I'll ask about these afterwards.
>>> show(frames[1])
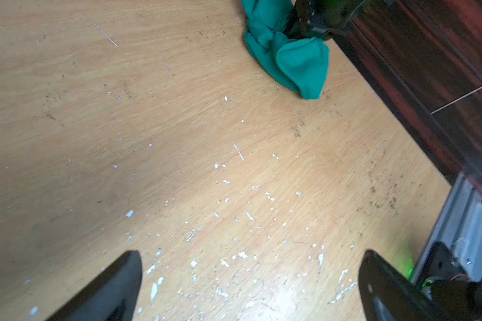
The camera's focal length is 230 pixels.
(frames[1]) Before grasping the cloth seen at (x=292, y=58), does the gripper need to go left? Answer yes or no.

no

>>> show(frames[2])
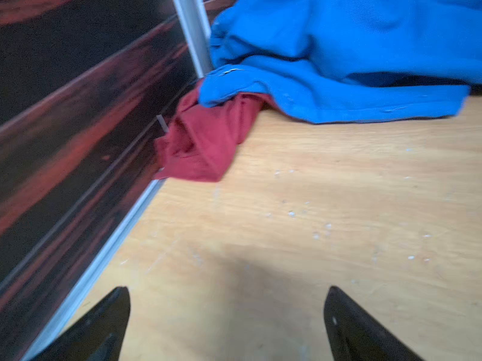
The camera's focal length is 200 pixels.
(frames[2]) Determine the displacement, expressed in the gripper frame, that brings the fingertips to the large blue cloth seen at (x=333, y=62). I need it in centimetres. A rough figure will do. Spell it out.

fifteen centimetres right / ten centimetres up / twenty-four centimetres forward

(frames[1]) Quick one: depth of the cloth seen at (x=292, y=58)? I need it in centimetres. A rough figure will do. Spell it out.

forty-two centimetres

